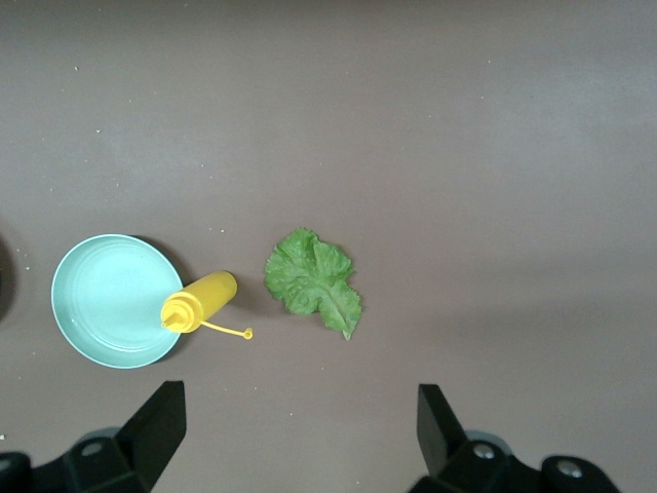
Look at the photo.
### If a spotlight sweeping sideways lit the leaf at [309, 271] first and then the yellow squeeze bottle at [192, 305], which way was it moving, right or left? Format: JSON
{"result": "left"}

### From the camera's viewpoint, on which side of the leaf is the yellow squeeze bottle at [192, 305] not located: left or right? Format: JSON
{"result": "right"}

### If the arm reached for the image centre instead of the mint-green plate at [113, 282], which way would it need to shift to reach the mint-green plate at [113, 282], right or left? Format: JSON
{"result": "left"}

